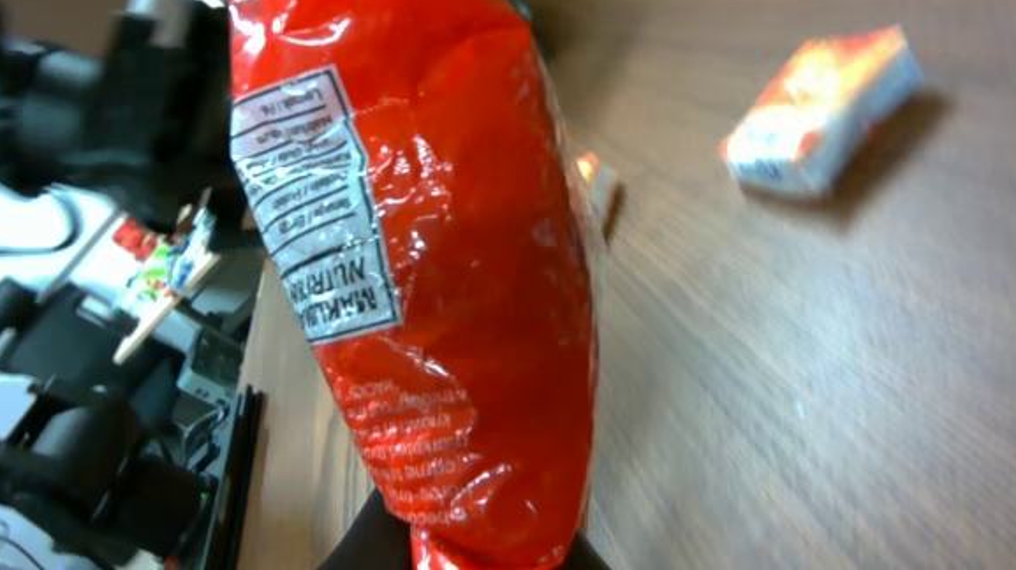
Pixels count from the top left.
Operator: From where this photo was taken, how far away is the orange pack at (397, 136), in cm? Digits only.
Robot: 6.0
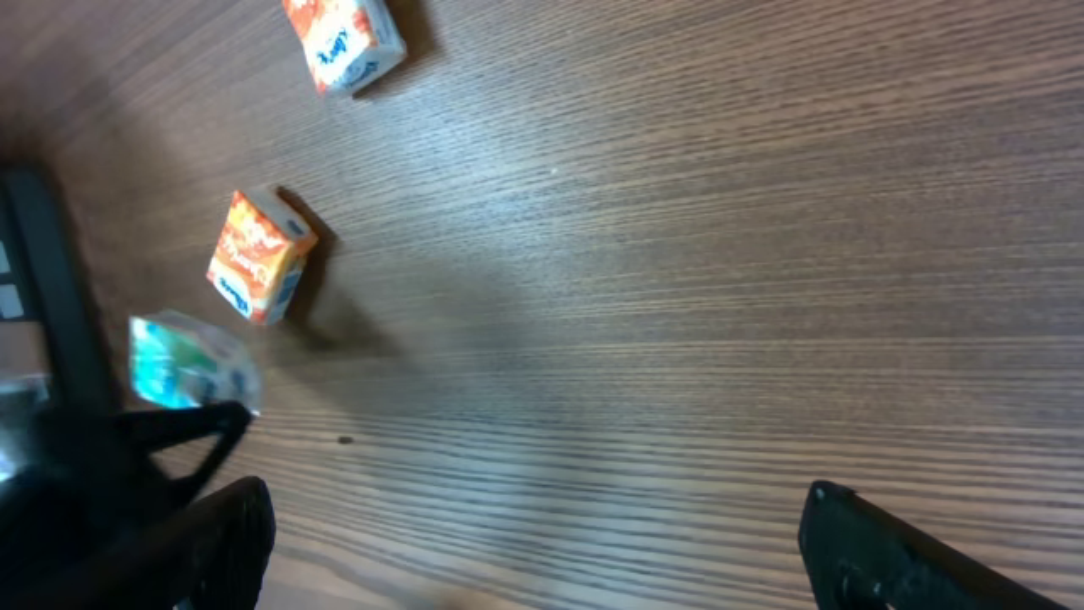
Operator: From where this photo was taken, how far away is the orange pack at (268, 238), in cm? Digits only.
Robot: 31.7
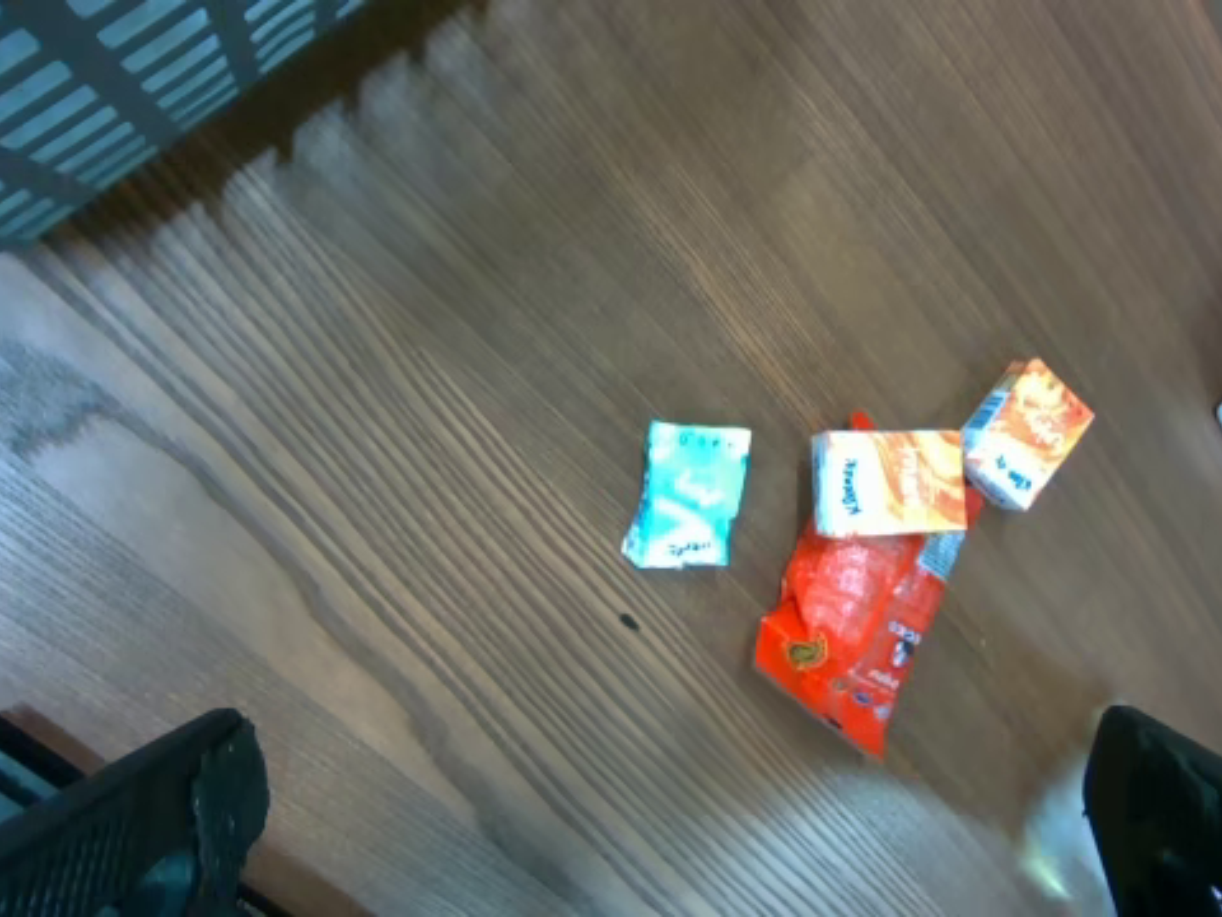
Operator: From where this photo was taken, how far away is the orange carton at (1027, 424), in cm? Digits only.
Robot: 46.7
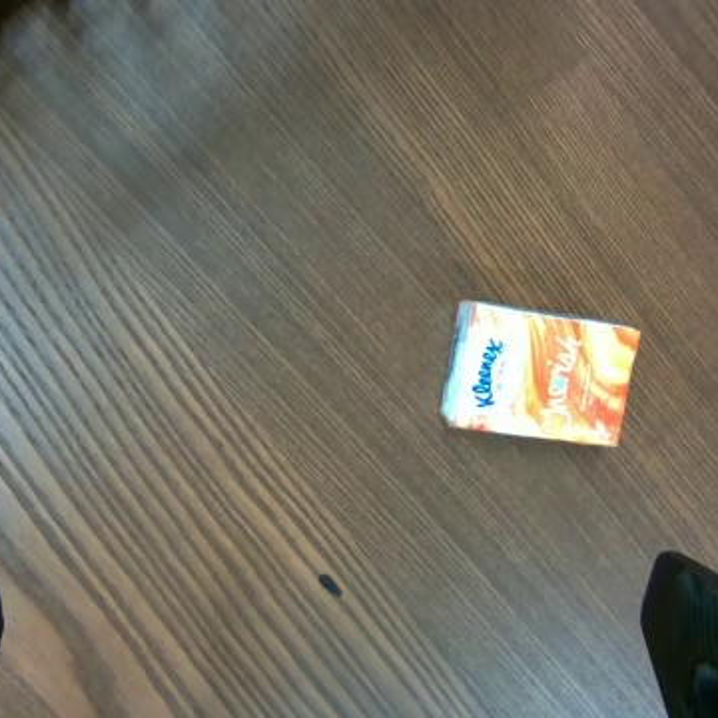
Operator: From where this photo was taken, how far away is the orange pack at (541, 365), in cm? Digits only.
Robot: 26.6
